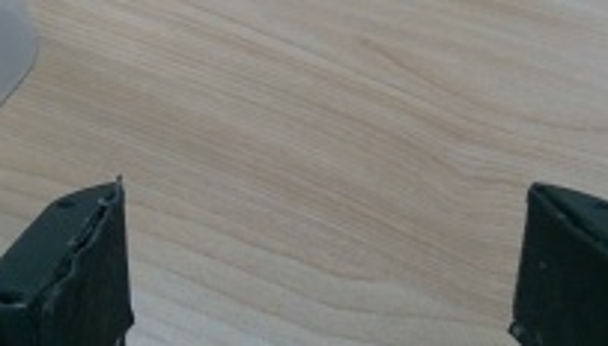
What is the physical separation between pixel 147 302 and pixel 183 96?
78 mm

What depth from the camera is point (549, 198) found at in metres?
0.098

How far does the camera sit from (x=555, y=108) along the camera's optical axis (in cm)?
23.8

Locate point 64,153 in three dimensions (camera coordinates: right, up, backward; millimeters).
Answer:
(-79, 6, -208)

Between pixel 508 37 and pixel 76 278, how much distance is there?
22.3 cm

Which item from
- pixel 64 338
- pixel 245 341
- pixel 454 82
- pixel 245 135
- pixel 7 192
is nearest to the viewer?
pixel 64 338

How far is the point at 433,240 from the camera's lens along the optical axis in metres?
0.202

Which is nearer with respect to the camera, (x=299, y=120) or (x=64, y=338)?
(x=64, y=338)

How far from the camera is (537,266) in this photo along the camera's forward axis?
0.325 ft

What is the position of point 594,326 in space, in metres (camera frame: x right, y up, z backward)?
(0.037, -0.020, -0.085)

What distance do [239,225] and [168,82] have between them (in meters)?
0.065

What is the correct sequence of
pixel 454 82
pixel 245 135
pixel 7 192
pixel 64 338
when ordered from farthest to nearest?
pixel 454 82, pixel 245 135, pixel 7 192, pixel 64 338

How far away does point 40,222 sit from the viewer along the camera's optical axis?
0.085m

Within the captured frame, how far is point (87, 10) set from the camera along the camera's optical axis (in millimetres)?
248

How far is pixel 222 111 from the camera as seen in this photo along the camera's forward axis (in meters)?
0.224

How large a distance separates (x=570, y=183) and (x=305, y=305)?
0.100 metres

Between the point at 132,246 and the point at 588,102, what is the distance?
16.9 cm

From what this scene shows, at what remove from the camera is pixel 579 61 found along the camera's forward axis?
25.4 centimetres

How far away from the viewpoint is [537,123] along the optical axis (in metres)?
0.233

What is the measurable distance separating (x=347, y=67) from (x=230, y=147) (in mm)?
57

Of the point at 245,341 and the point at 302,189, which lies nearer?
the point at 245,341

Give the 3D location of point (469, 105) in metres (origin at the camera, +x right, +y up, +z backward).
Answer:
(0.059, 0.024, -0.235)

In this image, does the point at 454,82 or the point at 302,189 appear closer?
the point at 302,189
